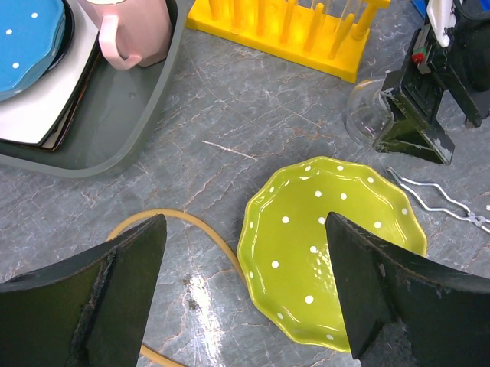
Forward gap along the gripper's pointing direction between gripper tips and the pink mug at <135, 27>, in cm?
23.8 cm
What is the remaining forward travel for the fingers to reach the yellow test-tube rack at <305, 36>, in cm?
30.7 cm
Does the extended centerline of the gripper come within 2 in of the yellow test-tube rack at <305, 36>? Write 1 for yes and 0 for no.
0
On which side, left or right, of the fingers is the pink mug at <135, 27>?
Left
